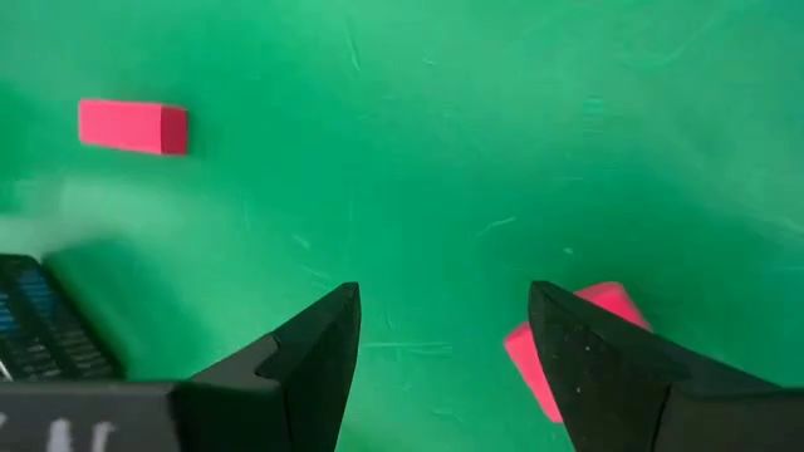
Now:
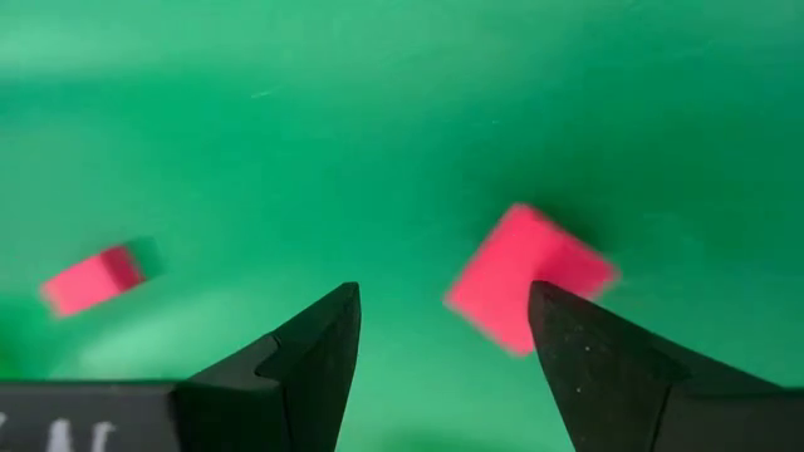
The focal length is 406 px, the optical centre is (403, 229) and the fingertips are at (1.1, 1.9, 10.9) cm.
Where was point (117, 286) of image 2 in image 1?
[155, 146]
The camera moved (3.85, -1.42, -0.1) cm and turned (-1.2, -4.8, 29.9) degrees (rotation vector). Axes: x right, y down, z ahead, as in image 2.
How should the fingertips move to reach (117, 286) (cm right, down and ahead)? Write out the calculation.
In image 1: (155, 146)
Lens distortion: small
Without the rotation = (155, 146) rotated by (1.2, 4.8, -29.9) degrees = (188, 262)
Shift in x = 188 - 117 = 71 px
Pixels from centre = 188 - 403 = -215 px
Depth = (focal length * move right - pixels from centre * move ahead) / shift = (406 * 3.85 - (-215) * (-0.1)) / 71 = (1563.1 - 21.5) / 71 = 1541.6 / 71 = 21.7 cm
Right of the camera: about -15.5 cm
Down from the camera: about 3.1 cm
From the fingertips = (right, down, depth) - fingertips = (-15.5, 3.1, 21.7) - (1.1, 1.9, 10.9) = (-16.6, 1.2, 10.8) cm
Would the fingertips close on that exact spot? no
